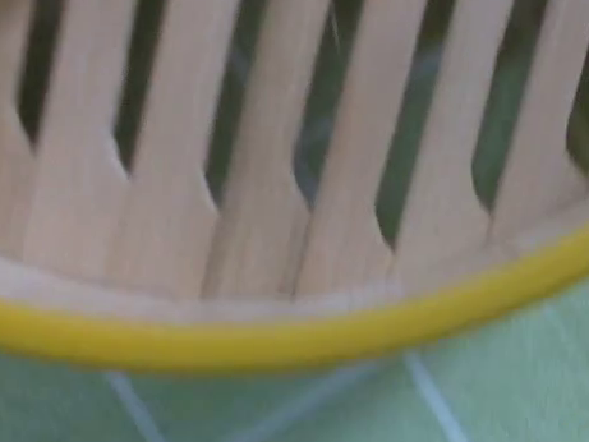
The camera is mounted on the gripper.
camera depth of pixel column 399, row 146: 7.6 in
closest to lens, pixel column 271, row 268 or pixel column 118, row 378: pixel column 271, row 268
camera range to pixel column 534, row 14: 7.5 in
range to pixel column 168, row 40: 7.2 in
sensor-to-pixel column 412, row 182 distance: 7.5 in
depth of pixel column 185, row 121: 7.3 in
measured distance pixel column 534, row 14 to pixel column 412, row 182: 1.3 in
